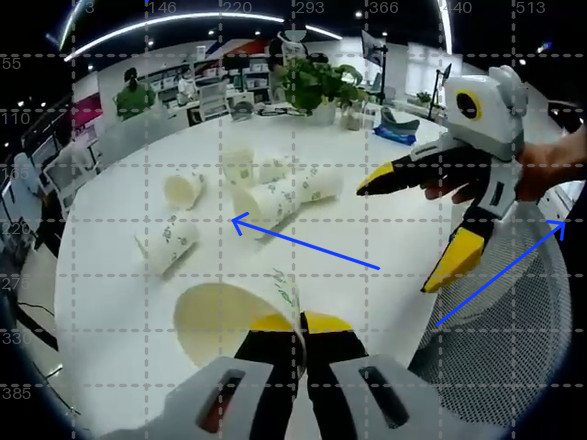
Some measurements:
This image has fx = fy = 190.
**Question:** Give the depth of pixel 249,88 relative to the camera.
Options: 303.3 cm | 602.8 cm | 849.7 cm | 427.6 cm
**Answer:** 427.6 cm

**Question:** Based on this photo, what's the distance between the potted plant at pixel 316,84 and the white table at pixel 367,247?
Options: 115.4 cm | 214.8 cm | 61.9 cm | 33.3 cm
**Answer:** 61.9 cm

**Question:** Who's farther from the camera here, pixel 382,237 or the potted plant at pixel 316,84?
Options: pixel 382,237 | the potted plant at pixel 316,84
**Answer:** the potted plant at pixel 316,84

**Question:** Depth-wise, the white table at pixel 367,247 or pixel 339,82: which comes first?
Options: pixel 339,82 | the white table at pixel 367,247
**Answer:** the white table at pixel 367,247

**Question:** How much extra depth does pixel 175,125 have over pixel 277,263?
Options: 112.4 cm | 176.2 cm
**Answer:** 176.2 cm

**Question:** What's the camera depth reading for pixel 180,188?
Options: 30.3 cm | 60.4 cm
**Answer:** 30.3 cm

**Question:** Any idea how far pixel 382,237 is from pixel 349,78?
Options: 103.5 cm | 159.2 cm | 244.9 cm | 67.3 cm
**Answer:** 67.3 cm

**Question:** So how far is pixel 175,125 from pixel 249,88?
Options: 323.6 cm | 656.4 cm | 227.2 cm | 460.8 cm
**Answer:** 323.6 cm

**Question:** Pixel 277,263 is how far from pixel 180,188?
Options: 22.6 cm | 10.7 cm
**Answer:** 22.6 cm

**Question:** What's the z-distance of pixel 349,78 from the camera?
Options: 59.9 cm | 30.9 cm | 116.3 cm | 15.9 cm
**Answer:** 59.9 cm

